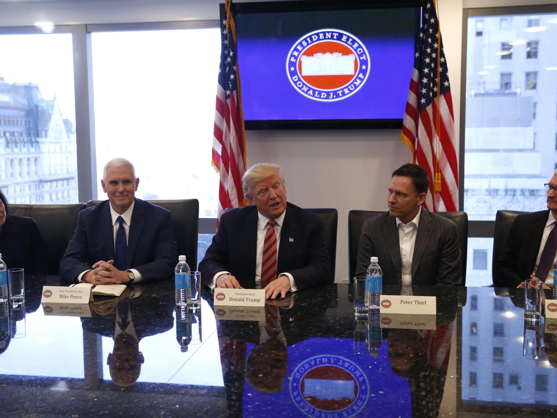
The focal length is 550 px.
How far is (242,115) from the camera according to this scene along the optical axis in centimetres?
431

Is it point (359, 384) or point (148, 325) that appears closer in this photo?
point (359, 384)

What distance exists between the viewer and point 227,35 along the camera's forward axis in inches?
166

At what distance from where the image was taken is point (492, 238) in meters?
4.51

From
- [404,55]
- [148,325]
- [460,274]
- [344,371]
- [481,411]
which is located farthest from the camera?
[404,55]

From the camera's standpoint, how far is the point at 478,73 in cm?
436

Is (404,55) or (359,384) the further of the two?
(404,55)

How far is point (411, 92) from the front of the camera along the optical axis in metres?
4.13

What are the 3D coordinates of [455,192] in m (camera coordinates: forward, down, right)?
(4.04, -0.12, 1.30)

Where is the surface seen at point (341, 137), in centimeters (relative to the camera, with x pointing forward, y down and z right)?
(445, -58, 51)

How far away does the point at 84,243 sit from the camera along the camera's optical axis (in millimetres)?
2881

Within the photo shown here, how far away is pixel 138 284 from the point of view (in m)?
2.52

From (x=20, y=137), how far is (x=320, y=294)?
3.89 m

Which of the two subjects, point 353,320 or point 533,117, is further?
point 533,117

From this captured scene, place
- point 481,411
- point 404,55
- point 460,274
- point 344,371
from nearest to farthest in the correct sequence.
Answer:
point 481,411 < point 344,371 < point 460,274 < point 404,55

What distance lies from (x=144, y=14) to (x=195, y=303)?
3.32m

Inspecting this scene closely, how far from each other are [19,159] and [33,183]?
0.84 ft

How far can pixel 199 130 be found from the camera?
4811 millimetres

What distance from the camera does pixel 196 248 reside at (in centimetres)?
315

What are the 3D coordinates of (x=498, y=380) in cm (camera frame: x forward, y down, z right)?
(136, 42, 54)

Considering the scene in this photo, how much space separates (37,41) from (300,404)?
4711 millimetres

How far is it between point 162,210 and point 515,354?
6.33 feet

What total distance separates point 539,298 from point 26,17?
4.69 meters
